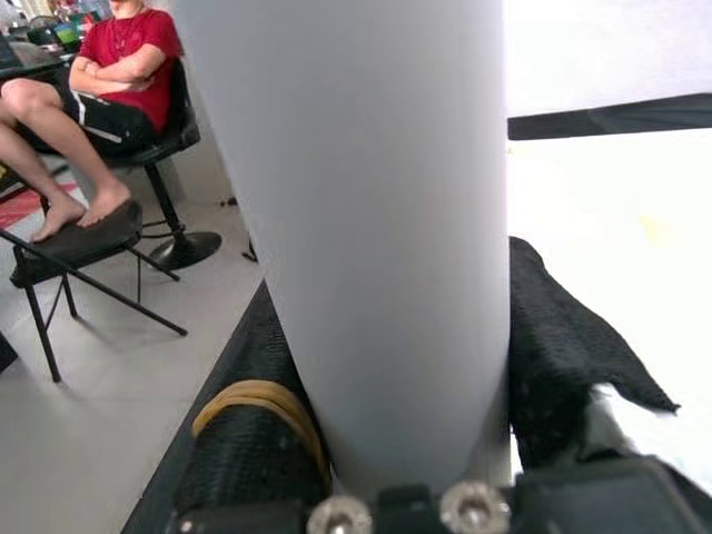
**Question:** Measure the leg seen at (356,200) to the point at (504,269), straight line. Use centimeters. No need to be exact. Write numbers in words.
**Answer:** Two centimetres

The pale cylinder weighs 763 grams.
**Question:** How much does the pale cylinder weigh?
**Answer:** 763 grams

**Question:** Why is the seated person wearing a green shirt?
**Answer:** The seated person's shirt is red, not green.

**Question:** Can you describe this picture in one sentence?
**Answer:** A gripper with dark, fabric-like fingers is around a large pale cylinder, while a barefoot person in a red shirt sits with folded arms in the background.

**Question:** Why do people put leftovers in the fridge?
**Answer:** The cold slows the growth of germs, so the food stays safe to eat for longer.

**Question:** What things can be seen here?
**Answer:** Pale cylinder, gripper fingers, rubber band, seated person, chairs, floor

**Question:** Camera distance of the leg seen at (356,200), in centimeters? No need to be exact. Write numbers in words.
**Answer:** Six centimetres

